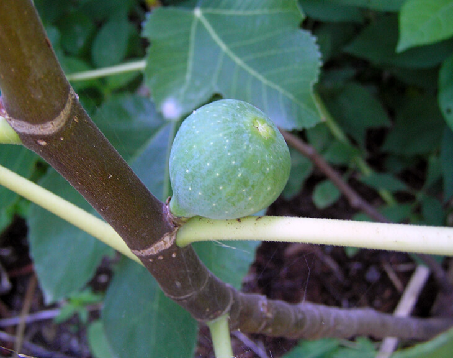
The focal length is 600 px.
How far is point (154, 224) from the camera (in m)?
0.15
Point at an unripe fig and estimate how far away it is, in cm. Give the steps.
Location: (226, 161)
Edge pixels: (170, 209), (272, 123)
Apparent size = √((272 - 170)² + (209 - 123)²) = 133 px
Physical size ≈ 3.1 cm
Distance = focal length × physical size / apparent size = 600 × 3.1 / 133 = 14.0 cm
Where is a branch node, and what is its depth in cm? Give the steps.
Location: (43, 126)
Edge pixels: (13, 129), (76, 100)
Apparent size = √((76 - 13)² + (129 - 100)²) = 69 px
Physical size ≈ 1.5 cm
Distance = focal length × physical size / apparent size = 600 × 1.5 / 69 = 13.0 cm
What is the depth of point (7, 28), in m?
0.11
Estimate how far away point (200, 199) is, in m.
0.14
